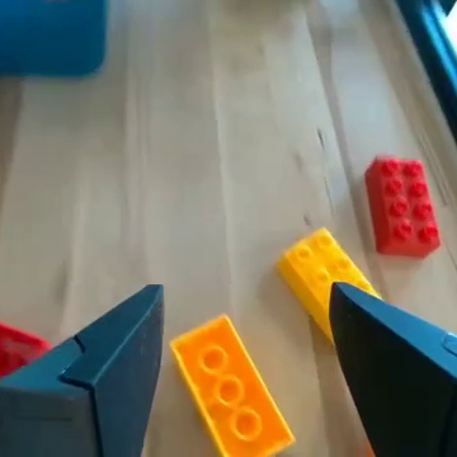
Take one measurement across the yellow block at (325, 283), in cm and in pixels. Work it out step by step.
Actual size ≈ 3.6 cm
Opposite edges: (301, 301), (353, 263)
Size in the image = sqrt((353 - 301)^2 + (301 - 263)^2) = 64 px
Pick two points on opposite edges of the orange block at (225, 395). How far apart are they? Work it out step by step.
Actual size ≈ 3.2 cm
Opposite edges: (198, 409), (260, 378)
Size in the image = sqrt((260 - 198)^2 + (409 - 378)^2) = 69 px
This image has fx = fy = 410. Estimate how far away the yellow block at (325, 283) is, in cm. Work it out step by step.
Depth = focal length * actual size / size in the image = 410 * 3.6 / 64 = 23.1 cm
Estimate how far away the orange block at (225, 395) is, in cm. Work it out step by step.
Depth = focal length * actual size / size in the image = 410 * 3.2 / 69 = 19.0 cm
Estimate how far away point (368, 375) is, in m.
0.085
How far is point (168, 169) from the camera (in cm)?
27.4
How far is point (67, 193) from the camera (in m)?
0.256
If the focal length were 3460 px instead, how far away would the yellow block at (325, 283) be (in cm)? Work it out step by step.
Depth = focal length * actual size / size in the image = 3460 * 3.6 / 64 = 194.6 cm
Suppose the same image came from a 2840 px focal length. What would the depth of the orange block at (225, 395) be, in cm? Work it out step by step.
Depth = focal length * actual size / size in the image = 2840 * 3.2 / 69 = 131.7 cm
